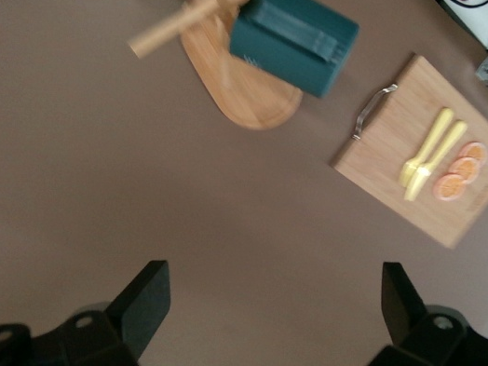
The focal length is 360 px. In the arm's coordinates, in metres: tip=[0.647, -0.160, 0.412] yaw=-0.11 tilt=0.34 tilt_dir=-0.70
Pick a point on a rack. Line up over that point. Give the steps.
Rack: pixel (247, 98)
Spot straight below the gripper: (213, 117)
Gap right in the image: about 0.051 m
Gap up in the image: about 0.027 m
Image right, in the arm's axes = (cos(yaw), sin(yaw)) = (cos(-0.11), sin(-0.11)) = (0.994, -0.110)
Image up, in the arm's axes = (-sin(yaw), cos(yaw)) = (0.110, 0.994)
Move = gap right * image right + gap up * image up = 0.051 * (0.994, -0.110) + 0.027 * (0.110, 0.994) = (0.054, 0.021) m
New position = tip + move = (0.647, -0.160) + (0.054, 0.021) = (0.701, -0.139) m
Distance to move = sqrt(0.054^2 + 0.021^2) = 0.058 m
Lined up before the move (within 0.02 m)? 0.058 >= 0.02, so no
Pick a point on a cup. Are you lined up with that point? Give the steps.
Cup: pixel (293, 37)
Spot straight below the gripper: (213, 117)
Gap right in the image: about 0.056 m
Gap up in the image: about 0.110 m
Image right, in the arm's axes = (cos(yaw), sin(yaw)) = (cos(-0.11), sin(-0.11)) = (0.994, -0.110)
Image up, in the arm's axes = (-sin(yaw), cos(yaw)) = (0.110, 0.994)
Move = gap right * image right + gap up * image up = 0.056 * (0.994, -0.110) + 0.110 * (0.110, 0.994) = (0.068, 0.103) m
New position = tip + move = (0.647, -0.160) + (0.068, 0.103) = (0.715, -0.057) m
Distance to move = sqrt(0.068^2 + 0.103^2) = 0.123 m
Lined up (within 0.02 m)? 0.123 >= 0.02, so no
